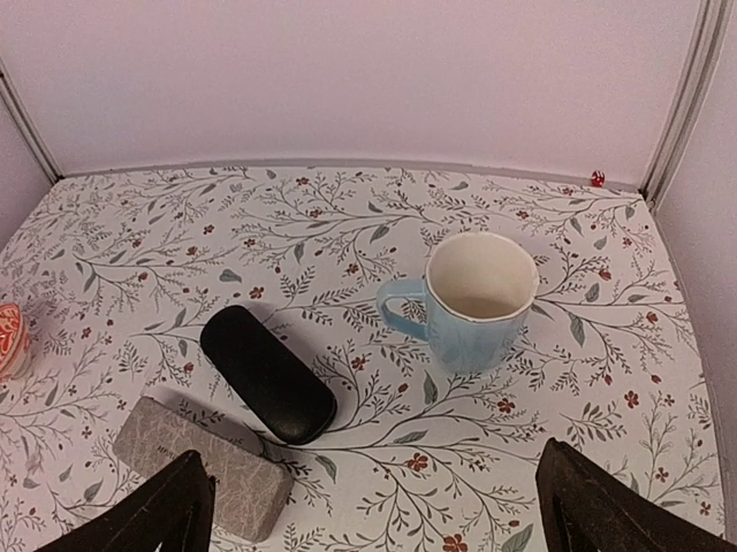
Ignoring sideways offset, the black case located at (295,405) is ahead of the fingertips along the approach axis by 16.4cm.
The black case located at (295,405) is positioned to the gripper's left.
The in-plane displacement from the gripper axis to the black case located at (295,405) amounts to 6.0cm left and 13.5cm down.
